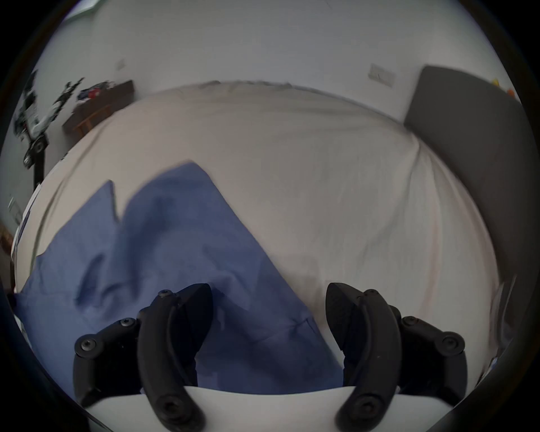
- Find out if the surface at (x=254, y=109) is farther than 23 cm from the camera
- yes
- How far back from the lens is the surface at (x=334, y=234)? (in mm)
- 136 mm
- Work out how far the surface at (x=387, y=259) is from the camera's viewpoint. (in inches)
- 4.7 in
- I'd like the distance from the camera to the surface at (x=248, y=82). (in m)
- 0.700 m
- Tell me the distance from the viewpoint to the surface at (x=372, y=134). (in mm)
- 325 mm
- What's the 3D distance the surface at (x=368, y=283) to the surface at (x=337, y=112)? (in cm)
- 50.2 cm
